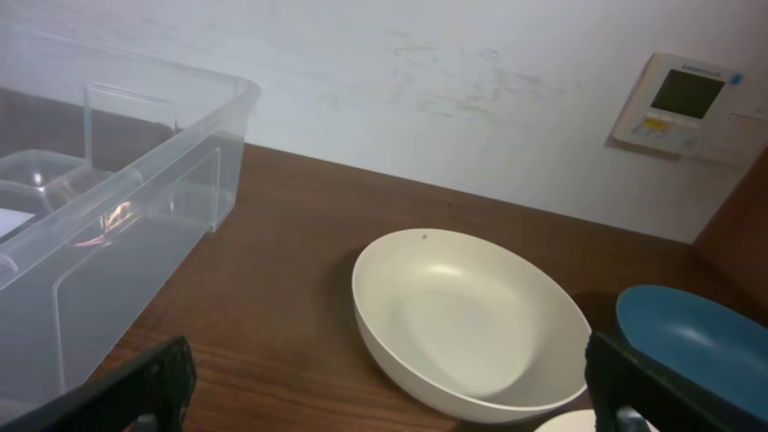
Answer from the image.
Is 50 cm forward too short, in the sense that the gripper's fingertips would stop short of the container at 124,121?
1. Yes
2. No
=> 2
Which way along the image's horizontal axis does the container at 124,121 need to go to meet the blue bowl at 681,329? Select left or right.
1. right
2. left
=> 1
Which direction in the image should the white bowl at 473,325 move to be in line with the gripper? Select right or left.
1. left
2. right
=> 1
